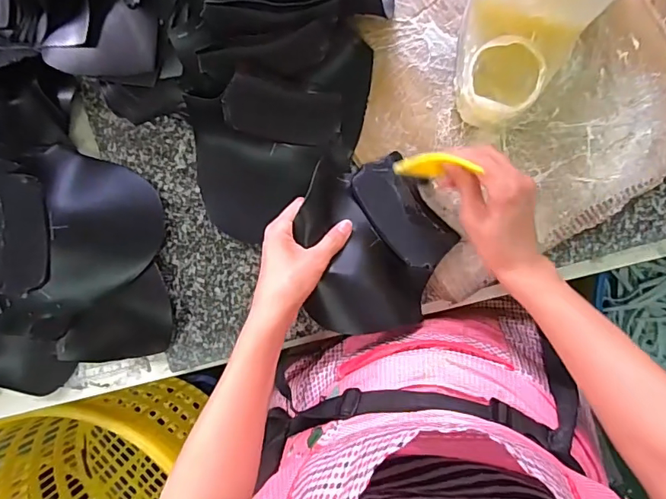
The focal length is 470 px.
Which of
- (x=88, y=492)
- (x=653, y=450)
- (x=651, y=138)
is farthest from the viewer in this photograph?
(x=88, y=492)

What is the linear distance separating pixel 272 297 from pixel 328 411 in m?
0.12

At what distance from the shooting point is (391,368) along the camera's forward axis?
435 mm

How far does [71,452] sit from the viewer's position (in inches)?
38.49

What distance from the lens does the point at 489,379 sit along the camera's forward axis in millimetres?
418

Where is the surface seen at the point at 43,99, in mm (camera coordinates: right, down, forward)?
(-337, -175, 550)

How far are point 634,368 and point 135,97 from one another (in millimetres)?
536

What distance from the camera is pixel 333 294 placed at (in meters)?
0.48

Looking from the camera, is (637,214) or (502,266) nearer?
(502,266)

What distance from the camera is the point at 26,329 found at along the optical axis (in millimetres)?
547

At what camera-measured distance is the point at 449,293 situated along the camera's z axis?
512 millimetres

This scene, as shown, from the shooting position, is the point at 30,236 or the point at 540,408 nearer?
the point at 540,408

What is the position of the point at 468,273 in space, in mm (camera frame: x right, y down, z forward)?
(145, 26, 504)

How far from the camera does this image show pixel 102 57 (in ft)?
1.61

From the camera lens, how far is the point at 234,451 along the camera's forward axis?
1.262 ft

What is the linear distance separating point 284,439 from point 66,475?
0.75m

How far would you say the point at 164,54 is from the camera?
475 millimetres

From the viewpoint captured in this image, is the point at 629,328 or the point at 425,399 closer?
the point at 425,399

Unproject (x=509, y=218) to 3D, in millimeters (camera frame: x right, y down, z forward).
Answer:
(156, -27, 418)

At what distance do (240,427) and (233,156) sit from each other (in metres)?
0.29

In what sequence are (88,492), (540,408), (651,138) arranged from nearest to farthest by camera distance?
1. (540,408)
2. (651,138)
3. (88,492)

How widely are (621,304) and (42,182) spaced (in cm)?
112.7

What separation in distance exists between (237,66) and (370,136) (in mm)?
155
